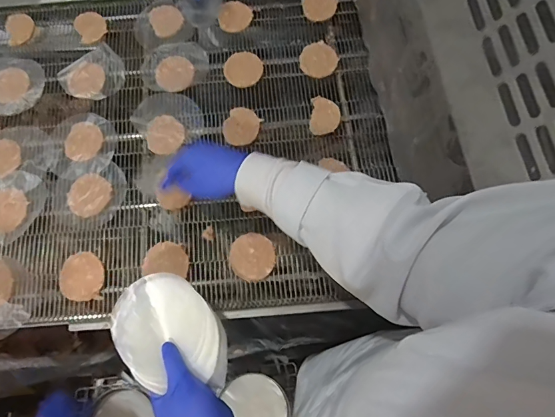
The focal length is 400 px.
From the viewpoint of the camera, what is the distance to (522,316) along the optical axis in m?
0.225

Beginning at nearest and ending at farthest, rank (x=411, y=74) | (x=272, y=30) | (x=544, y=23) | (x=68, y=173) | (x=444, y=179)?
(x=544, y=23)
(x=444, y=179)
(x=411, y=74)
(x=68, y=173)
(x=272, y=30)

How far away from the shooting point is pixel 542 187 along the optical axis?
327mm

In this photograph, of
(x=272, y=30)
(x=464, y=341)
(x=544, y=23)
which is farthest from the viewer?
(x=272, y=30)

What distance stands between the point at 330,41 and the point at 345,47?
0.030 m

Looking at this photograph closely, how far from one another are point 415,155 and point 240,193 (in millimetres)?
241

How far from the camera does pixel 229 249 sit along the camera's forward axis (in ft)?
2.023

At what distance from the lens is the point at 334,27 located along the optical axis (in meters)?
0.768

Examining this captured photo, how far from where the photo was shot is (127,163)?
2.146ft

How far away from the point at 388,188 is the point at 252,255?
248mm

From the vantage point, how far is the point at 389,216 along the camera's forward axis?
1.422ft

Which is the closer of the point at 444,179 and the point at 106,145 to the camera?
the point at 444,179

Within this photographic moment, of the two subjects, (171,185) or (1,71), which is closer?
(171,185)

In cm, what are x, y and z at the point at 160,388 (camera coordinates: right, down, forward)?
(-14.4, 21.9, 47.8)

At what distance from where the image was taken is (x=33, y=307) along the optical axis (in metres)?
0.575

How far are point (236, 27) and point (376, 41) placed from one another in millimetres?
261

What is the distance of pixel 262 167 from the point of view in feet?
1.587

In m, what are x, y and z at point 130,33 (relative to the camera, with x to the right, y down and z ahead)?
(-0.283, -0.336, 0.751)

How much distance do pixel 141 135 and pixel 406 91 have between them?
0.424 metres

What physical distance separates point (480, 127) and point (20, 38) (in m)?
0.786

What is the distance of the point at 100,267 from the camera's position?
0.592m

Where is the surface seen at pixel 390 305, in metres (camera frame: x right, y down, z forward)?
(0.119, 0.105, 0.444)

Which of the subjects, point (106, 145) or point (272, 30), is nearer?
point (106, 145)
